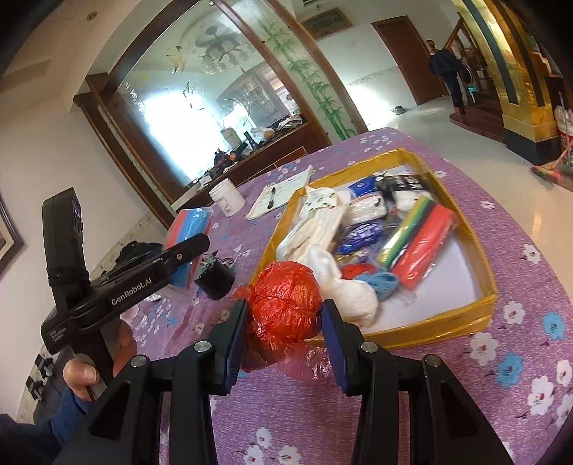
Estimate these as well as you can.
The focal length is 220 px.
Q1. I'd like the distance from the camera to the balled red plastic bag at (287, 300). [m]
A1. 0.108 m

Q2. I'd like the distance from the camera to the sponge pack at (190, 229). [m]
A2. 0.200 m

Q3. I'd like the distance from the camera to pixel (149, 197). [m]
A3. 1.654 m

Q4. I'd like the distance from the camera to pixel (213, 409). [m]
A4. 0.177 m

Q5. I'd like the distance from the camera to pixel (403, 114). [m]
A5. 3.160 m

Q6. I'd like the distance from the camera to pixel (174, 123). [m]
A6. 1.365 m

